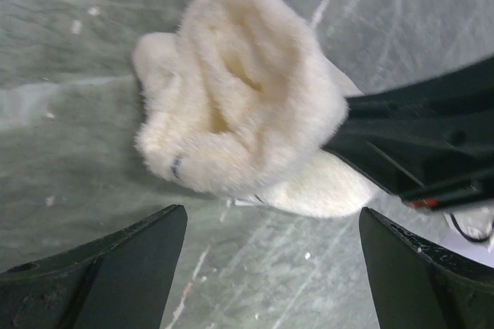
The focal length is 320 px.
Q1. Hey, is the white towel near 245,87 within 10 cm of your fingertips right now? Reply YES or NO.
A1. YES

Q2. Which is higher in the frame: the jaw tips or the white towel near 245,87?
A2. the white towel near 245,87

